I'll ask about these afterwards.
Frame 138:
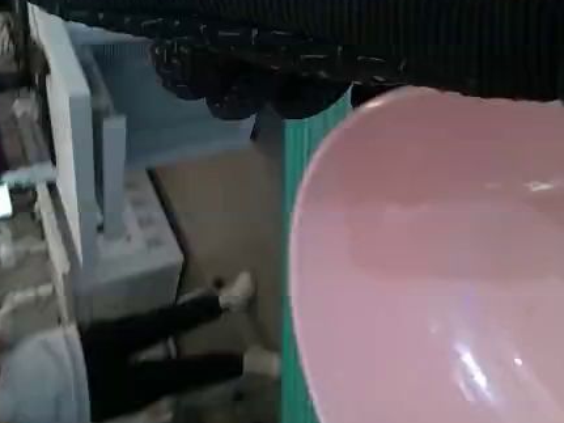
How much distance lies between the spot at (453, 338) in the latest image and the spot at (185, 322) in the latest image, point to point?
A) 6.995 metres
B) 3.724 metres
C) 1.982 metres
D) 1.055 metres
C

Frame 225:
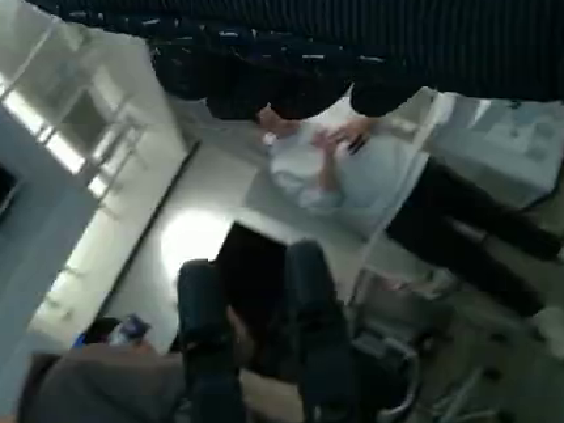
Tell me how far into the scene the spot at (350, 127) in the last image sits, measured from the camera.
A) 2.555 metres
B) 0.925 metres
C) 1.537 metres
C

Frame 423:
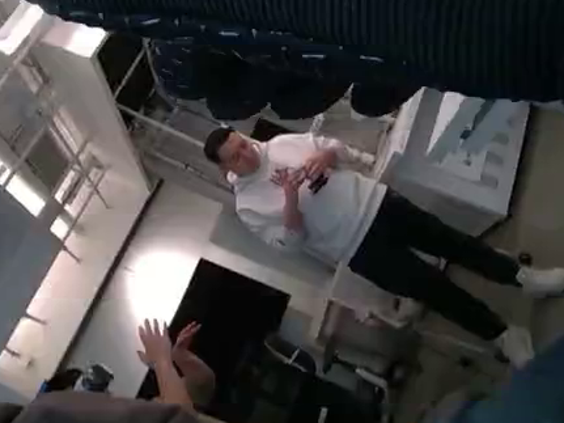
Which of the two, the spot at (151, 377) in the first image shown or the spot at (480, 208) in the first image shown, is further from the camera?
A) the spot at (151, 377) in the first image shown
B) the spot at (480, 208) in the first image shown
A

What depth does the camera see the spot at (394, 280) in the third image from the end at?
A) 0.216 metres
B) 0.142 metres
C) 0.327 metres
A

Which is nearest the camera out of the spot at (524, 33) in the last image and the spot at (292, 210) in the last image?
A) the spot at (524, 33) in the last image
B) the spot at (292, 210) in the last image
A

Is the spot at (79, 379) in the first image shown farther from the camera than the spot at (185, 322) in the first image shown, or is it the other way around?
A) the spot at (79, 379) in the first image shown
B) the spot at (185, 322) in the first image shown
B

